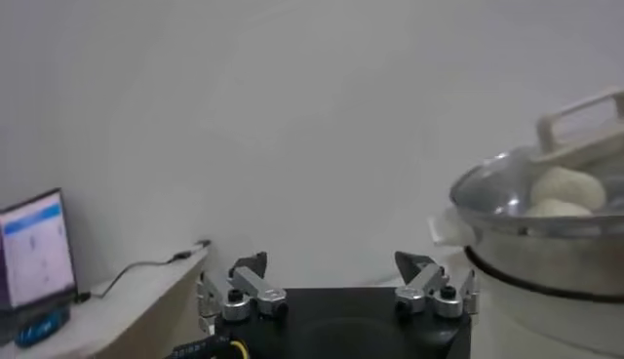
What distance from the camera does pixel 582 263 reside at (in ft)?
0.804

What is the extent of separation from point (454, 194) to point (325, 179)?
32.1 cm

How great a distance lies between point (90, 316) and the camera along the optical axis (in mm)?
509

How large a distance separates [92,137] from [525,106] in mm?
907

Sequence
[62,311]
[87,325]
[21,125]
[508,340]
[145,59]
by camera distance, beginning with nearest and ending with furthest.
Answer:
1. [508,340]
2. [87,325]
3. [62,311]
4. [145,59]
5. [21,125]

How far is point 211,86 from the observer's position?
663mm

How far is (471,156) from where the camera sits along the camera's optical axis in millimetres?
643

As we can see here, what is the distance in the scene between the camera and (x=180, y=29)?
2.130 ft

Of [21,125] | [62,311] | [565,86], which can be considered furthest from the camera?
[21,125]

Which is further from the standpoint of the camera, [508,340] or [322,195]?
[322,195]

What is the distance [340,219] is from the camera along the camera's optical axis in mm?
690

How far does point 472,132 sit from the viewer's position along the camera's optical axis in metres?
0.635

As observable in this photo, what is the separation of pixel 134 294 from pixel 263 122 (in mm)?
396

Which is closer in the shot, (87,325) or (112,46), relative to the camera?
(87,325)

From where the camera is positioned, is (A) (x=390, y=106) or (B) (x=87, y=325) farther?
(A) (x=390, y=106)

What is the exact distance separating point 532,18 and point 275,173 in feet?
1.886

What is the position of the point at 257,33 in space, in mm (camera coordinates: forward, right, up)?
(638, -115, 297)

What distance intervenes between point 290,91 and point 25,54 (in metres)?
0.578

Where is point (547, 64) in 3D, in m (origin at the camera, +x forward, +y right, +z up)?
(0.601, 0.441, 0.223)

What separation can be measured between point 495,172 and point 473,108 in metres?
0.231

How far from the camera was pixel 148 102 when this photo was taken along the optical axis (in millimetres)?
679

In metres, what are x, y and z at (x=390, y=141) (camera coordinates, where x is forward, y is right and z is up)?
(0.652, 0.153, 0.082)

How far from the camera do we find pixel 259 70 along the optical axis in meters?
0.649
